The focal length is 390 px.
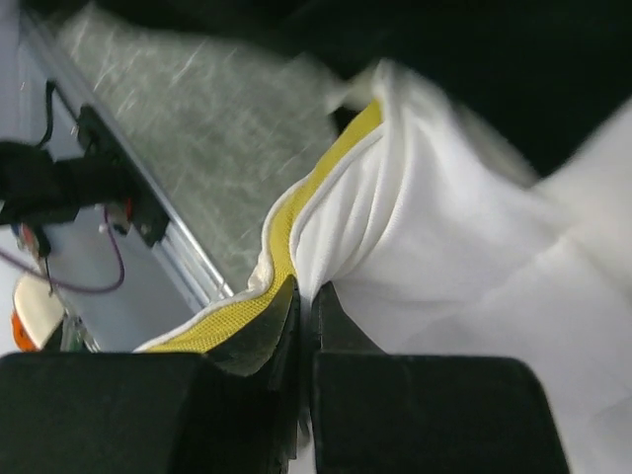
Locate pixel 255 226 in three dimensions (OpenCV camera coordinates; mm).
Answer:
(-65, -8, 369)

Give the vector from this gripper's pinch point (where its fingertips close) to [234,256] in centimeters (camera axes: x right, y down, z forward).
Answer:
(-8.8, 0.4, 25.5)

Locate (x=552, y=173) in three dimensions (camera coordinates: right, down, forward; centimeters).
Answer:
(12.0, -3.2, 20.2)

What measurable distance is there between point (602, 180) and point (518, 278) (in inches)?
2.48

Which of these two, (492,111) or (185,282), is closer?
(492,111)

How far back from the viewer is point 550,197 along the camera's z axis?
0.635 feet

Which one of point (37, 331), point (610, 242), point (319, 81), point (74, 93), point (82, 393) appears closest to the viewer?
point (82, 393)

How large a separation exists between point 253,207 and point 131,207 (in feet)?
0.741

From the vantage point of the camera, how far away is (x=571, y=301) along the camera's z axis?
0.669 feet

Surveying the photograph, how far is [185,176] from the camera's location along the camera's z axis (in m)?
0.418

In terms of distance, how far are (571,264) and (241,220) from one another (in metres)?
0.277

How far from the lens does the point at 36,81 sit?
58.6 centimetres

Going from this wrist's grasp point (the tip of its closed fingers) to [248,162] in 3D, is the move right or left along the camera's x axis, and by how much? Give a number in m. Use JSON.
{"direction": "left", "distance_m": 0.063}

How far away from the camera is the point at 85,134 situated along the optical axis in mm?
515

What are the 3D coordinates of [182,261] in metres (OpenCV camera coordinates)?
(-0.173, 0.032, 0.473)

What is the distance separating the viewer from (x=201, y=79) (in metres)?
0.355

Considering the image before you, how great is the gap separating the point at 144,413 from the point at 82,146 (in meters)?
0.611

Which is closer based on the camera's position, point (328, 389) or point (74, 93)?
point (328, 389)

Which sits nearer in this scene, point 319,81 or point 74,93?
point 319,81

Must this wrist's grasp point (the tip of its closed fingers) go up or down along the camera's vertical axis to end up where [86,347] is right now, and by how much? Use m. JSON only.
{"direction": "down", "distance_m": 0.228}

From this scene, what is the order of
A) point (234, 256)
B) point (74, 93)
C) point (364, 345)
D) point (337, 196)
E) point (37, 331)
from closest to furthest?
point (364, 345)
point (337, 196)
point (234, 256)
point (74, 93)
point (37, 331)

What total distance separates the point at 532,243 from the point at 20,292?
1520 mm

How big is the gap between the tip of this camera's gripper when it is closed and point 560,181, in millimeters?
142

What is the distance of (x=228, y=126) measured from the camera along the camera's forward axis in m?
0.351

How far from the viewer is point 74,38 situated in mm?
478

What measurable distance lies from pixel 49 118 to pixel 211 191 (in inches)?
15.47

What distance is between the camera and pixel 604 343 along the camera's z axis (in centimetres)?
20.5
